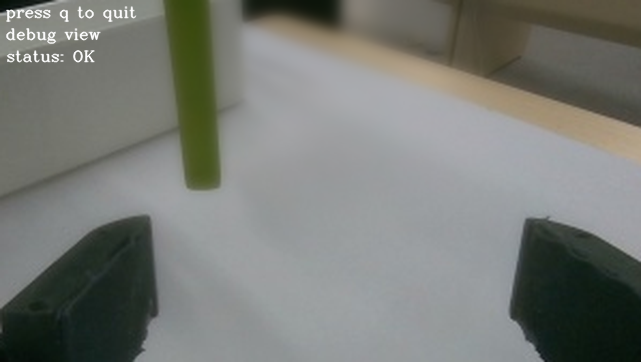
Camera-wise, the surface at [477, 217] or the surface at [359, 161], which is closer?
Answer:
The surface at [477, 217]
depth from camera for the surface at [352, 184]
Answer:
~32.4 cm
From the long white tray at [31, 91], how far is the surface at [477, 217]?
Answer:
~29.7 cm
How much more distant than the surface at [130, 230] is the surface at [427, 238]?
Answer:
~19.7 cm
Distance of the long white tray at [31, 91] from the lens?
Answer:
~29.3 cm
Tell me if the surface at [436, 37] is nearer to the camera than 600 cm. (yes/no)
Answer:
Yes
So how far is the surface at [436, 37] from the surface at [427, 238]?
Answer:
~237.1 cm
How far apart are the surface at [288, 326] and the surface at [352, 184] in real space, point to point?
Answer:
~12.3 cm
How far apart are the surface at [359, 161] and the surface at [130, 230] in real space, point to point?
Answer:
~27.1 cm
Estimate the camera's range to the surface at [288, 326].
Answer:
~23.1 cm
